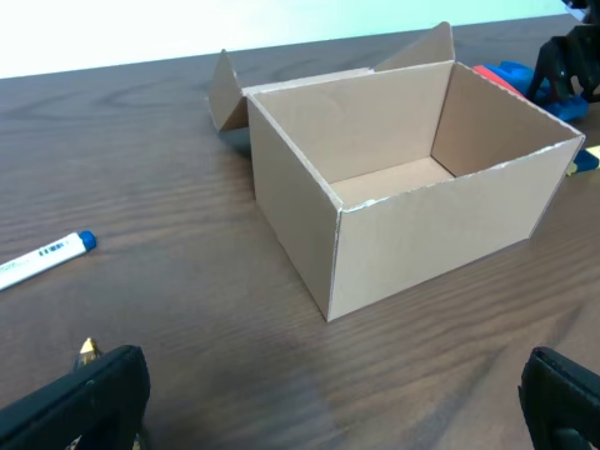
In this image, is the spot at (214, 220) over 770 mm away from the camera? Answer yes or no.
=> No
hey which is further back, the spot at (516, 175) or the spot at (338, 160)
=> The spot at (338, 160)
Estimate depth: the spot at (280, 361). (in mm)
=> 247 mm
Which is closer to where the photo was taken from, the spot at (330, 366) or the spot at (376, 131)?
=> The spot at (330, 366)
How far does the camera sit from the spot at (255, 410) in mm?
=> 226 mm
